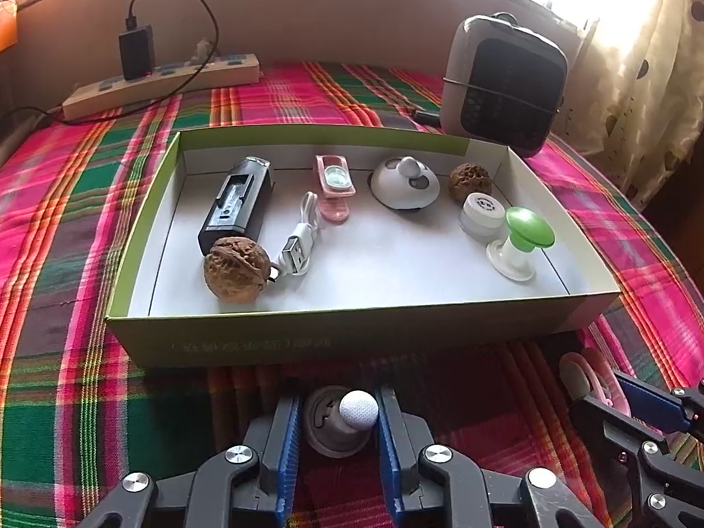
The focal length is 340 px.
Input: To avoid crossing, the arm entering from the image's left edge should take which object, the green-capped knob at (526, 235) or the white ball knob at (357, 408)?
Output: the white ball knob
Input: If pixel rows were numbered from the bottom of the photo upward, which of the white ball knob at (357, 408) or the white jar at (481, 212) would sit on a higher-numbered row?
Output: the white jar
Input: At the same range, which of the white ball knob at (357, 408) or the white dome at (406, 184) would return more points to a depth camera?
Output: the white dome
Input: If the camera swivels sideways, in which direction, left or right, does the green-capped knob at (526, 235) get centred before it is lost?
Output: right
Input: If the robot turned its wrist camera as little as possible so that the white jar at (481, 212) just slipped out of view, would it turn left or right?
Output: left
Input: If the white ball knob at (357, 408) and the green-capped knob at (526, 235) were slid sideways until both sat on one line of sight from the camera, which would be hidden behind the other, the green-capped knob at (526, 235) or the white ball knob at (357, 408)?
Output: the green-capped knob
